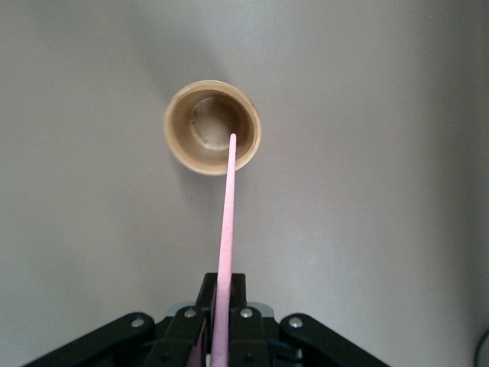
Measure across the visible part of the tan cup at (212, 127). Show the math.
Actual size ≈ 8.5 cm
Opposite edges: (169, 144), (256, 110)
Size in pixels = √((256 − 169)² + (144 − 110)²) = 93 px
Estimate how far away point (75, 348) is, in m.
0.096
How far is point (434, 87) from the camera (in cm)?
38.9
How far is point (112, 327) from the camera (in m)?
0.107
